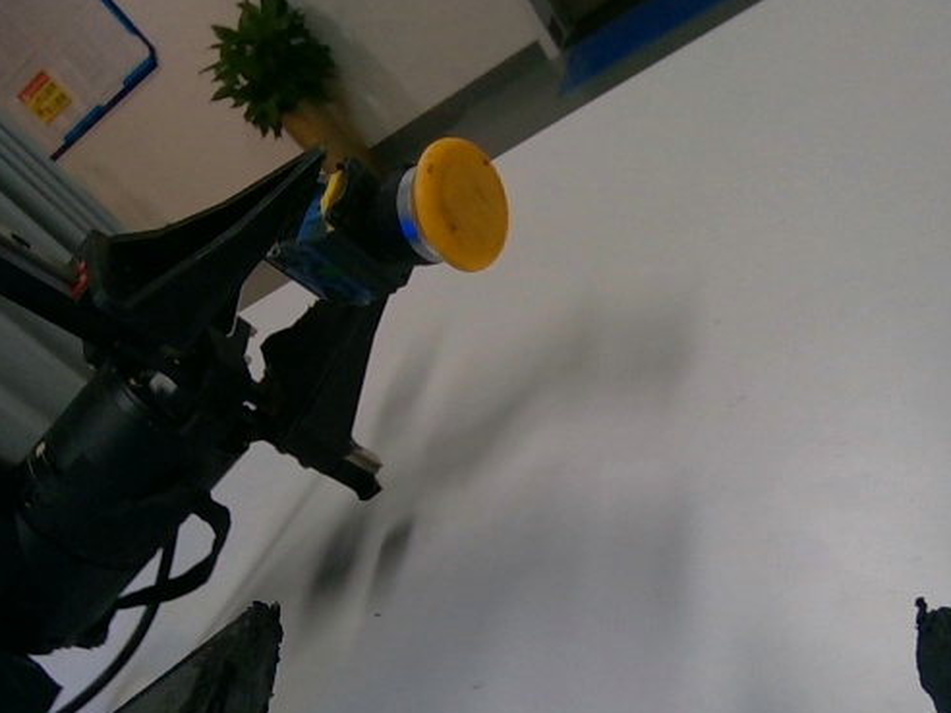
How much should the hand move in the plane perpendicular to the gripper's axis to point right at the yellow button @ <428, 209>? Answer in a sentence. You'd go 0.034 m left and 0.023 m up.
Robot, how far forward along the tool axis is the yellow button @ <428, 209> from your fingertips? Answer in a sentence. I'd say 0.139 m.
